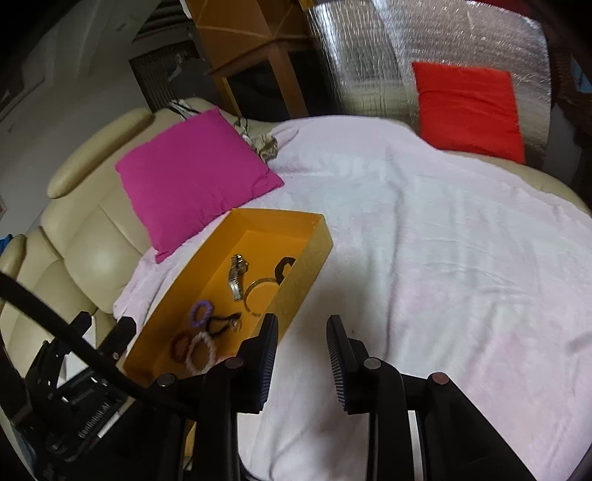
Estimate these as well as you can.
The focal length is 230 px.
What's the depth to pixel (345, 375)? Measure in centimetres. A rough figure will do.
7 centimetres
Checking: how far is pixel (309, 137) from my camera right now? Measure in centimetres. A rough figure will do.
60 centimetres
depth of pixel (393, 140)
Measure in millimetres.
487 millimetres
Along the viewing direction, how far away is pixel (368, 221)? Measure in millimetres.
374 millimetres
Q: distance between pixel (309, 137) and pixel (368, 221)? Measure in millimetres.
378 millimetres
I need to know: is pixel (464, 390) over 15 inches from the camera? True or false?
false
